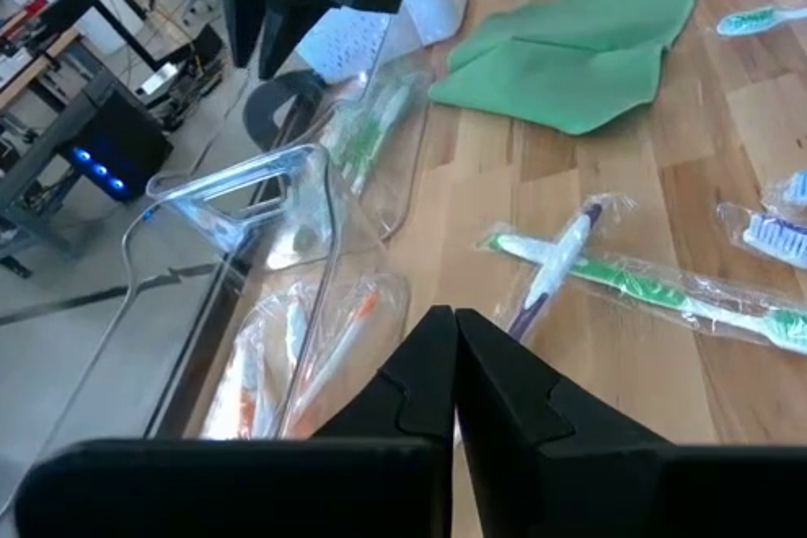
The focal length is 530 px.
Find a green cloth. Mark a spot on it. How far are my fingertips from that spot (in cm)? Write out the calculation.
Where the fingertips would meet: pixel (456, 341), depth ~ 11.0 cm
Green cloth: pixel (555, 66), depth ~ 38.3 cm
Ahead = object depth - fingertip depth = 38.3 - 11.0 = 27.3 cm
Right of the fingertips ~ 9.8 cm
Down from the fingertips ~ -15.2 cm
Straight-line distance = sqrt(ahead**2 + right**2 + down**2) = sqrt(27.3**2 + 9.8**2 + (-15.2)**2) = 32.7 cm
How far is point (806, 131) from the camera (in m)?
0.27
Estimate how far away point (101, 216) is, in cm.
329.2
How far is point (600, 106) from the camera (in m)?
0.34
